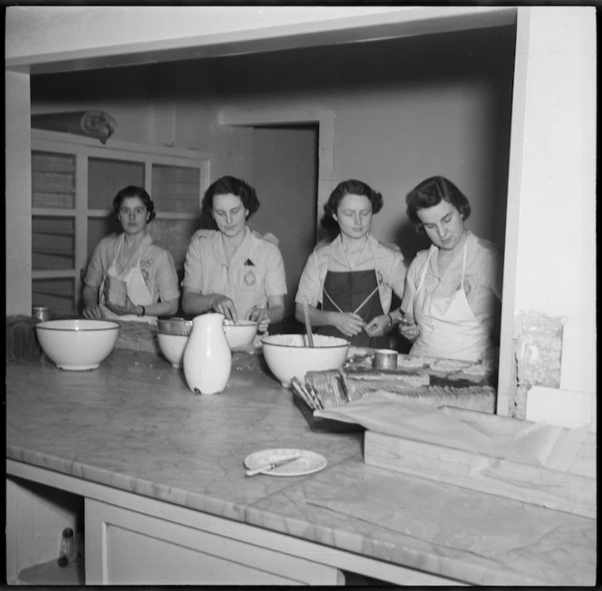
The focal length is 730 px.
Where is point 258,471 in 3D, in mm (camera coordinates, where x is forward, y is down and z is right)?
(1308, 315, -75)

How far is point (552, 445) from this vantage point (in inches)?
54.1

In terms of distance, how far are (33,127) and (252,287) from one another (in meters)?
1.68

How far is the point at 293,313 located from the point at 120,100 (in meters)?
1.88

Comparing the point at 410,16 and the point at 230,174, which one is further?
the point at 230,174

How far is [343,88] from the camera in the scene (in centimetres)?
464

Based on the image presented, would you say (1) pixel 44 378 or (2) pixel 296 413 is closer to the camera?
(2) pixel 296 413

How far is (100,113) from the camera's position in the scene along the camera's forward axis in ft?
13.7

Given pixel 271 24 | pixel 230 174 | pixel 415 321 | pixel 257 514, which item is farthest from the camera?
pixel 230 174

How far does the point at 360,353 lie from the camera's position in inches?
93.5

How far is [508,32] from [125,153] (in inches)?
90.5

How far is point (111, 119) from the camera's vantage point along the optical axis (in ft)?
13.9

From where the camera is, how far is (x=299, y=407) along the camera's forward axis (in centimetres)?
183

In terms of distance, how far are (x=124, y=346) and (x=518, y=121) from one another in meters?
1.63

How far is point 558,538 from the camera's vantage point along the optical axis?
108cm

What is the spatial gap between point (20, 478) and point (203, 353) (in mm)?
537

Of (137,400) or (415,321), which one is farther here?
(415,321)

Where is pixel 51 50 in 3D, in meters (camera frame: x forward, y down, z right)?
(2.41, -0.81, -0.82)

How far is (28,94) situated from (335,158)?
7.50 feet

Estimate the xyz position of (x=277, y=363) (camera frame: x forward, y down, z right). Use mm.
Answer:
(1990, 186, -63)

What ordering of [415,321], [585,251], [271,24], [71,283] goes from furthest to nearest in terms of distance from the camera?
[71,283]
[415,321]
[271,24]
[585,251]

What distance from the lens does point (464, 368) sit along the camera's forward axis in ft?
6.64

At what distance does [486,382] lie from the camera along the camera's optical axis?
1.84 metres
